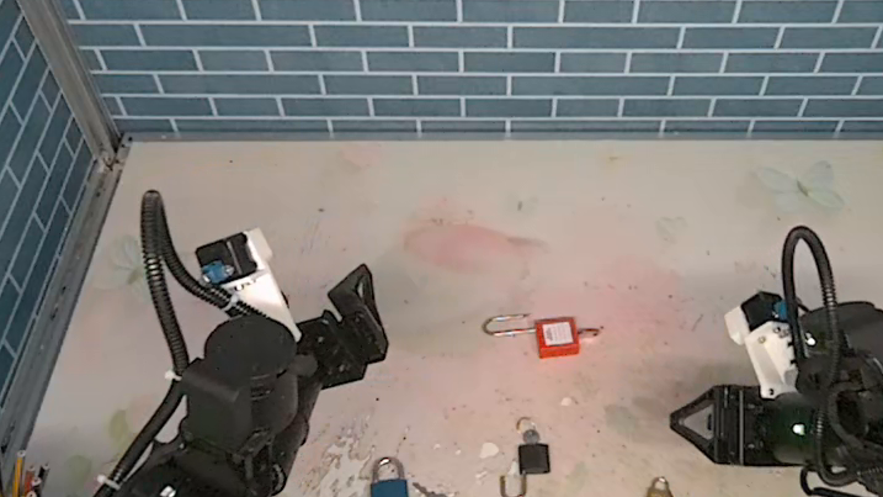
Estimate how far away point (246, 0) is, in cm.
110.4
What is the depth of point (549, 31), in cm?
114.0
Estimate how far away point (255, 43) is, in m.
1.150
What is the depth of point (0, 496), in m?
0.770
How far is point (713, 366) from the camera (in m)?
1.011
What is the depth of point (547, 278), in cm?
109.3
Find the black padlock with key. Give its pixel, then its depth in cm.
(533, 455), 94.3 cm
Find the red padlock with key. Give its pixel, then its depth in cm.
(556, 339), 101.4 cm
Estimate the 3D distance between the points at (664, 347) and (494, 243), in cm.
24.8
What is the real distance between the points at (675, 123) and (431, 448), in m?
0.580
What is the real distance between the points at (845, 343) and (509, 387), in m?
0.429
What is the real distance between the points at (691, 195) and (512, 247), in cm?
24.9
